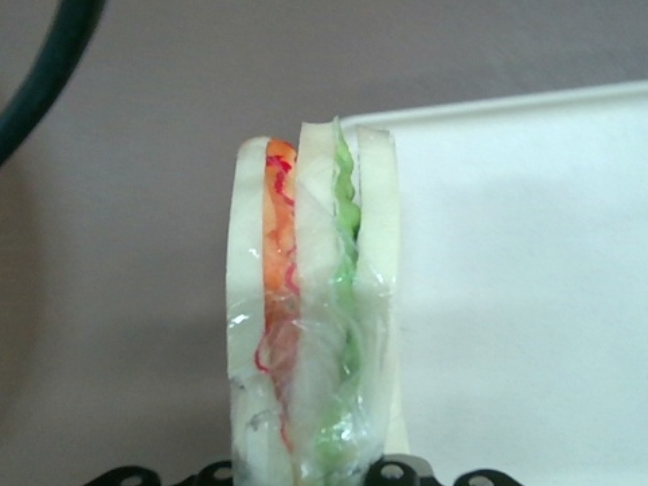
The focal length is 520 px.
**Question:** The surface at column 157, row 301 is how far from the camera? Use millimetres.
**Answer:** 298 mm

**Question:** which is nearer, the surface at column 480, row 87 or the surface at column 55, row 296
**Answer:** the surface at column 480, row 87

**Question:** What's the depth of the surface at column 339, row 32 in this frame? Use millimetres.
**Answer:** 265 mm

